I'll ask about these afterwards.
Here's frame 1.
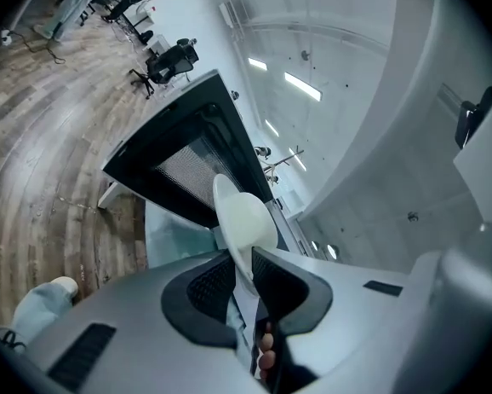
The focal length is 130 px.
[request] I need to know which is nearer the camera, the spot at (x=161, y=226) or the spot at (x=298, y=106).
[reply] The closer one is the spot at (x=161, y=226).
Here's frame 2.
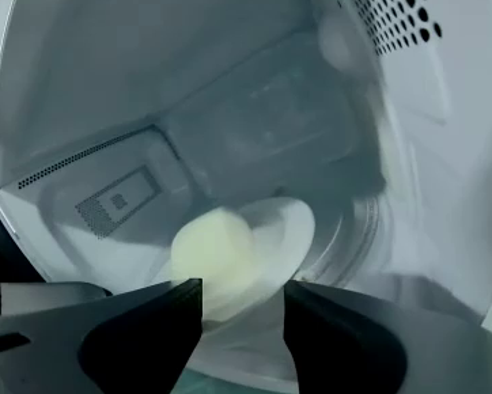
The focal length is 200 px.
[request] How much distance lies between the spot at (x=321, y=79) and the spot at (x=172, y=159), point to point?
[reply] ~265 mm
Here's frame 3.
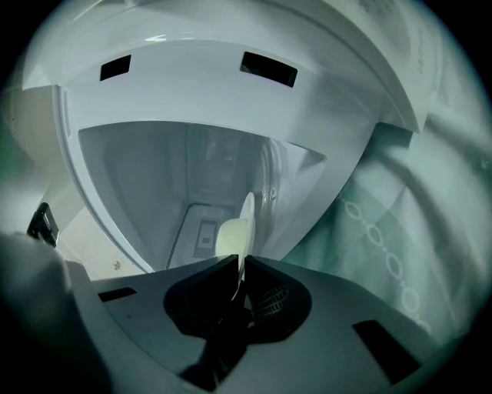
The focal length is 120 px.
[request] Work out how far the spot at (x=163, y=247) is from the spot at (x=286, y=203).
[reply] Roughly 276 mm in a straight line.
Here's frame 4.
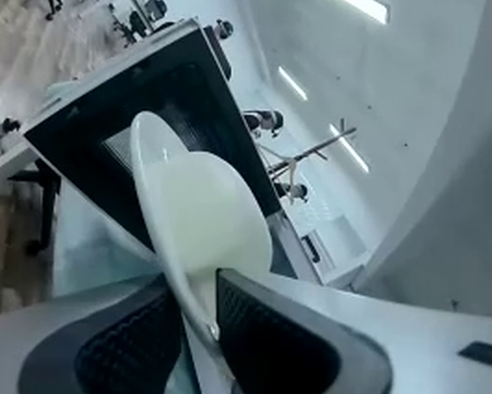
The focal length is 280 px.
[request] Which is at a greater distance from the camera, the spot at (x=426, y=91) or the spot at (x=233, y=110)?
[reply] That's the spot at (x=426, y=91).
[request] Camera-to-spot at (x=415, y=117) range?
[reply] 3556 mm from the camera.
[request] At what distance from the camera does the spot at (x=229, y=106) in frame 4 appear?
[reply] I'd estimate 331 mm.
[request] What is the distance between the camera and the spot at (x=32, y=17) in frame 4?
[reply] 1557 mm or so.
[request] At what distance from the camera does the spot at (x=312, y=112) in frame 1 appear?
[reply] That's 2940 mm.
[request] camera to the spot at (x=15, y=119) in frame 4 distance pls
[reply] I'd estimate 1161 mm.
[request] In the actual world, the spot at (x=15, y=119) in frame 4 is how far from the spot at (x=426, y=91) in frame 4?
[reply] Close to 4146 mm.
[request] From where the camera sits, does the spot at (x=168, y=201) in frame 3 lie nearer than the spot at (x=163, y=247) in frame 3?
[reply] no
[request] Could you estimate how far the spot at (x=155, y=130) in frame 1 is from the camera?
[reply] 147 mm or so.
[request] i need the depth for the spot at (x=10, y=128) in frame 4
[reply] Estimated at 1077 mm.
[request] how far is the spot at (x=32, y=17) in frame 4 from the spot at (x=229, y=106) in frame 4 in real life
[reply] About 2492 mm, straight-line.
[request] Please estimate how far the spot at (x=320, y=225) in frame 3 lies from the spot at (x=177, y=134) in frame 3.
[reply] About 299 mm.
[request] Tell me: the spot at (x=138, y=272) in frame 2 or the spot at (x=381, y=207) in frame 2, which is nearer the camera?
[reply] The spot at (x=381, y=207) in frame 2, it seems.
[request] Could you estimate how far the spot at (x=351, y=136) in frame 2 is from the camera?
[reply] The spot at (x=351, y=136) in frame 2 sits about 243 mm away.
